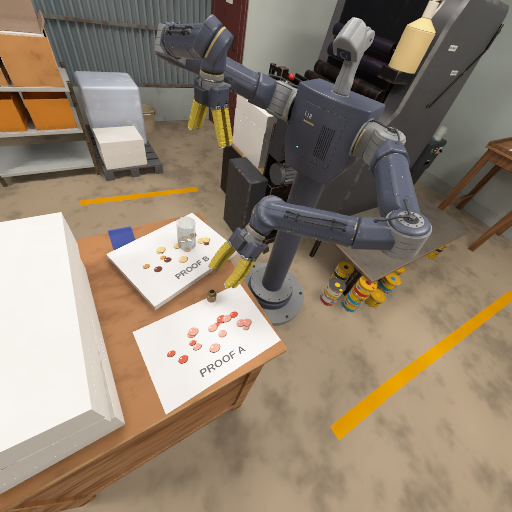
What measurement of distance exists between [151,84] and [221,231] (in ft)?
7.728

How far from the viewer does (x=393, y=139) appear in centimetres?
84.4

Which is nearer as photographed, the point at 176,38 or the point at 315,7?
the point at 176,38

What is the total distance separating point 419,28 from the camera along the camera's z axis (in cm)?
146.8

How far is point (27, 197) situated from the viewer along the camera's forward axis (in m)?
2.193

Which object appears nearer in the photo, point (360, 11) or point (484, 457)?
point (484, 457)

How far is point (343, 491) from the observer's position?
125.6cm

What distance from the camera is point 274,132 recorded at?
162.3 cm

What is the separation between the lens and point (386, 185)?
72.3cm

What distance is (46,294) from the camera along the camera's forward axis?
524 millimetres

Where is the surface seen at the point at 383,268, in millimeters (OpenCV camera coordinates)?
(922, 90, 1834)

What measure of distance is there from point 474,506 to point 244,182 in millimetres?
2266

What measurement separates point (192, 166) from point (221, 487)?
2.820 metres

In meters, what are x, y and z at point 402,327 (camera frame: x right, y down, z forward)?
(1.132, 0.553, 1.960)

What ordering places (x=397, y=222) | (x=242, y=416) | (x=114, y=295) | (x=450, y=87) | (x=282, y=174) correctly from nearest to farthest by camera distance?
(x=397, y=222) → (x=114, y=295) → (x=242, y=416) → (x=282, y=174) → (x=450, y=87)

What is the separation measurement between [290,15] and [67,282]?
349.9cm

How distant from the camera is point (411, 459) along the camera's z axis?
1.394 meters

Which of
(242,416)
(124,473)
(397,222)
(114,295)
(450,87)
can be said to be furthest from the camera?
(450,87)

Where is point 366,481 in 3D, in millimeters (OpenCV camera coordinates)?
(565, 1153, 1297)

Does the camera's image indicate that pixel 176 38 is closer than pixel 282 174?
Yes

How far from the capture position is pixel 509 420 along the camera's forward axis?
1.626m

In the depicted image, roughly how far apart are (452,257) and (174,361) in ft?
9.880

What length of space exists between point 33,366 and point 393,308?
223.2cm
